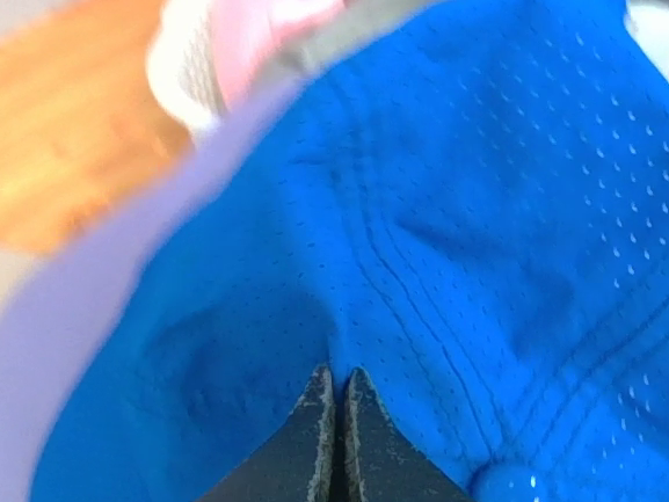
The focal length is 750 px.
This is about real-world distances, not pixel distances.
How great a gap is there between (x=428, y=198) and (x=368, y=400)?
61 mm

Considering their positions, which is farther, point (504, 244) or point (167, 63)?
point (167, 63)

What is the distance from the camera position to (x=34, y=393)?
0.930 feet

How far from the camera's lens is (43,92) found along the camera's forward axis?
51.1 centimetres

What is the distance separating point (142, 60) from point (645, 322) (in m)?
0.460

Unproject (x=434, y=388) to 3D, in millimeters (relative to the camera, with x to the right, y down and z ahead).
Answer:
(20, 27, 147)

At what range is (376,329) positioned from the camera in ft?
0.484

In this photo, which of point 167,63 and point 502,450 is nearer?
point 502,450

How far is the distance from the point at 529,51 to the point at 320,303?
0.256ft

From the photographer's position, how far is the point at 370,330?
5.78 inches

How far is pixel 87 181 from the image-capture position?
1.590 feet

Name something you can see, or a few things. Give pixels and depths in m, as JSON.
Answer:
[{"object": "blue cap", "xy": [531, 247], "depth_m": 0.169}]

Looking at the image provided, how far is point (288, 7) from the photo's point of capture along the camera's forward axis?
1.708ft

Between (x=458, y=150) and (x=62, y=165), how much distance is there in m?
0.375

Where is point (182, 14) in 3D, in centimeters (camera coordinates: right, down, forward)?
(-8.6, -13.4, 43.7)

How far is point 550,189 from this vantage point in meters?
0.170

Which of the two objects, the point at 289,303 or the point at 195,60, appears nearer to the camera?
the point at 289,303

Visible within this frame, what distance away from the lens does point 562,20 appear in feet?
0.569
